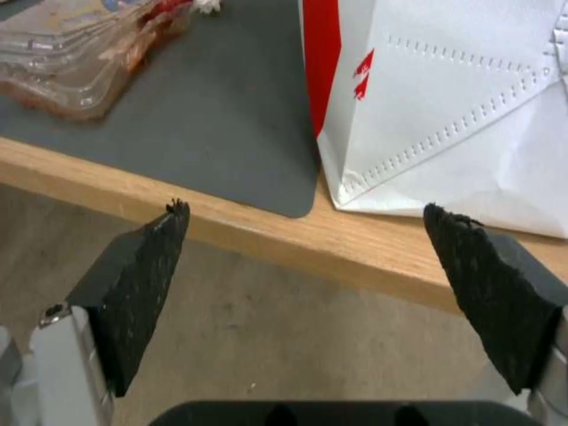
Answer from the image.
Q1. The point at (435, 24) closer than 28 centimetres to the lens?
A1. Yes

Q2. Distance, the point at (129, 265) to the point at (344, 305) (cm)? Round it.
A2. Approximately 101 centimetres

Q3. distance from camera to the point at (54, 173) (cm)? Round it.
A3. Approximately 23 centimetres

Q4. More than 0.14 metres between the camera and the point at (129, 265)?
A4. No

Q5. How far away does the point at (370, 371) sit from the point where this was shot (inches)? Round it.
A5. Approximately 36 inches

